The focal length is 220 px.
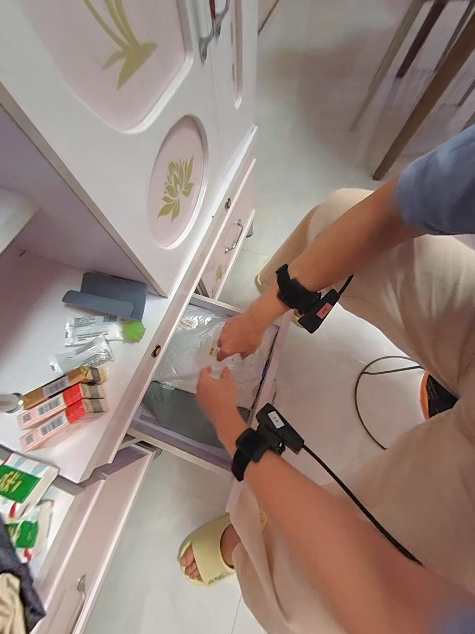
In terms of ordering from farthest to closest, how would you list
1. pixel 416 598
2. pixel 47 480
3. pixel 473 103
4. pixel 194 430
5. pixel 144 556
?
pixel 473 103 → pixel 144 556 → pixel 194 430 → pixel 47 480 → pixel 416 598

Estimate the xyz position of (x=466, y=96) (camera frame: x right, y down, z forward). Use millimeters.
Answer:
(1190, -1146, 1157)

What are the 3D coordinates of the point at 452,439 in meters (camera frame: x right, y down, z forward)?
(0.318, 0.180, 0.328)

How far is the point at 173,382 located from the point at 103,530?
18.44 inches

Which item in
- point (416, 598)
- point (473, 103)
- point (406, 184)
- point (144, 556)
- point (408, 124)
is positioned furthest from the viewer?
point (473, 103)

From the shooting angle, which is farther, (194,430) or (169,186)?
(194,430)

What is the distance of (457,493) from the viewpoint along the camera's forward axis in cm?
27.4

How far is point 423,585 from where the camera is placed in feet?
0.52

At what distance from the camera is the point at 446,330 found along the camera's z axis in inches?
13.44

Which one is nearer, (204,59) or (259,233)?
(204,59)

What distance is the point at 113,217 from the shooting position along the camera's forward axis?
0.41m

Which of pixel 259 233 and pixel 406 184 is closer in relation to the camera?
pixel 406 184

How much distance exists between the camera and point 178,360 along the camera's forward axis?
0.55 meters

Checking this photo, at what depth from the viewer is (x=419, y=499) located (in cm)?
27.8

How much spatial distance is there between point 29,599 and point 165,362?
0.37 metres

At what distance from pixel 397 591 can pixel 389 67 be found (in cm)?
188.7

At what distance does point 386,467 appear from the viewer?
326 mm

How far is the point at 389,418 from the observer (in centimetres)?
66.3

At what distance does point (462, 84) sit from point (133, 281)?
1896 mm

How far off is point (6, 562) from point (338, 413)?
2.311 ft

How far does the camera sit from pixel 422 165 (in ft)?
0.69

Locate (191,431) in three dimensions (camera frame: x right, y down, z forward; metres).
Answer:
(-0.108, 0.273, 0.529)

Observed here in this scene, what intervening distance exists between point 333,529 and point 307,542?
0.03 meters
